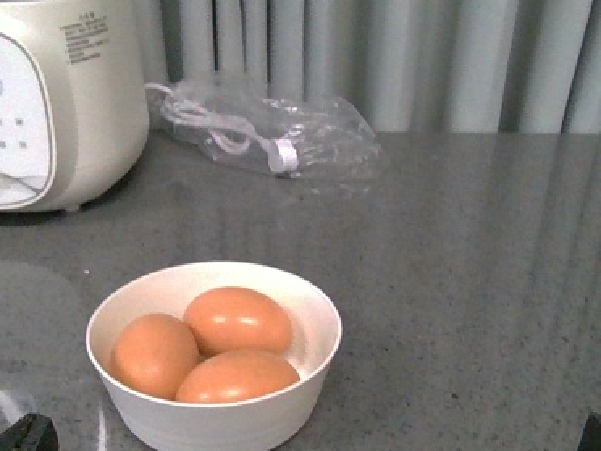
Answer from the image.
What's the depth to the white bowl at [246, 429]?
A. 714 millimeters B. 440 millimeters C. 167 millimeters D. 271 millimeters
D. 271 millimeters
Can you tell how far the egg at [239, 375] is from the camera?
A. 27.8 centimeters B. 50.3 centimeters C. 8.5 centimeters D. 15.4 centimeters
A. 27.8 centimeters
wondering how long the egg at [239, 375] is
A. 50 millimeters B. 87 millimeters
A. 50 millimeters
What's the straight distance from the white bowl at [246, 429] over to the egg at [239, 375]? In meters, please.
0.023 meters
